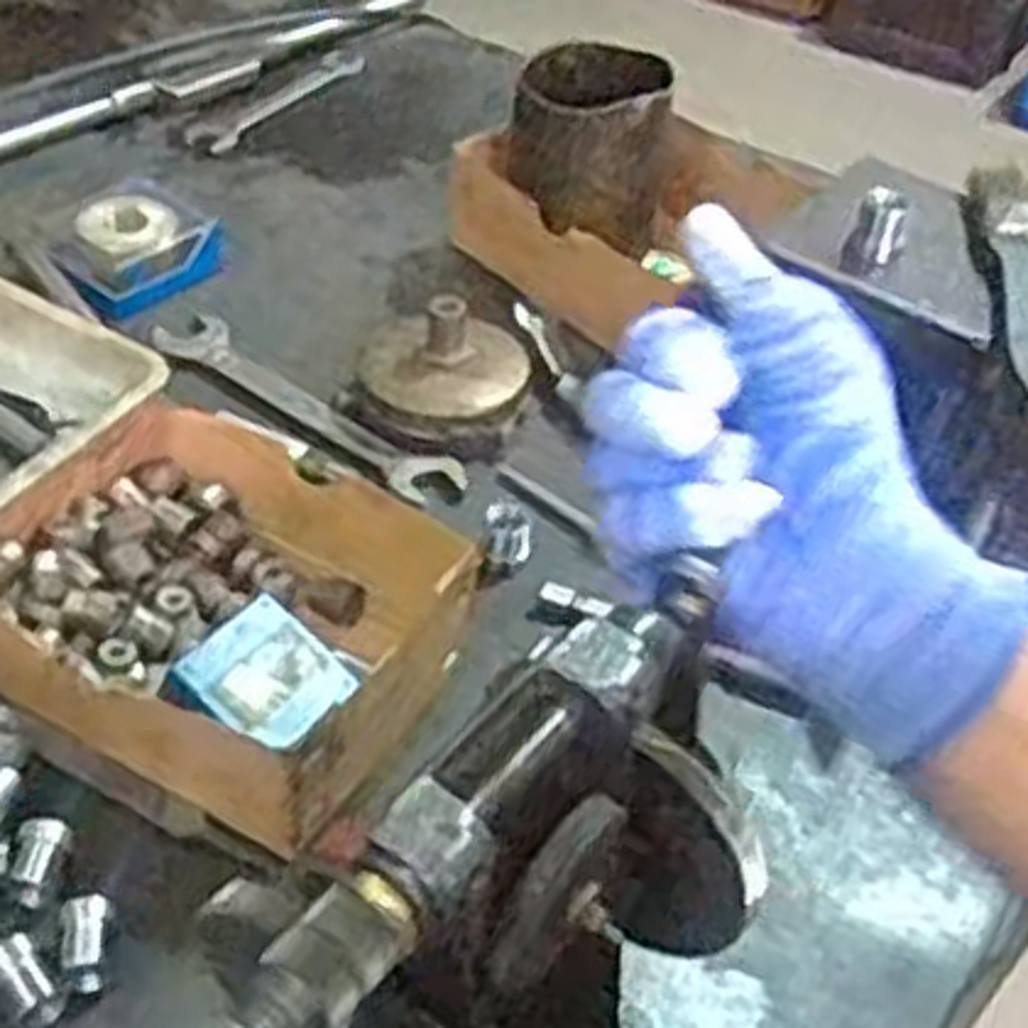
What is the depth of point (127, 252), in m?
0.79
